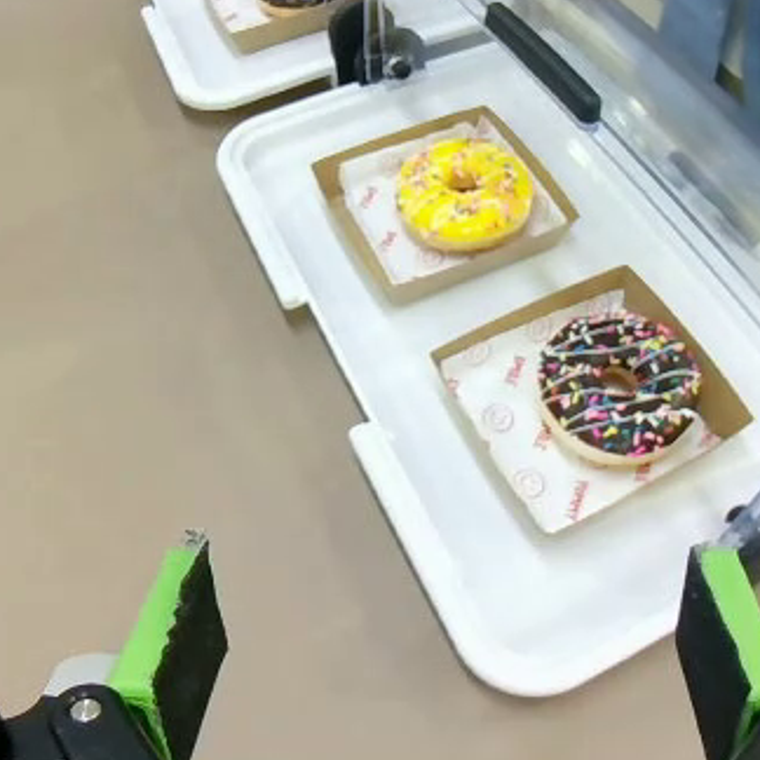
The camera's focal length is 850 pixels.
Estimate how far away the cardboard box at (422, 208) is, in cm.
59.0
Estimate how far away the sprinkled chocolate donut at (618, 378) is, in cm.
48.1
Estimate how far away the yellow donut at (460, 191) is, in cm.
56.5
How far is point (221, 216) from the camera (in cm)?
59.9
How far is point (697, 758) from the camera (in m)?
0.372
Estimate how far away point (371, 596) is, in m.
0.436
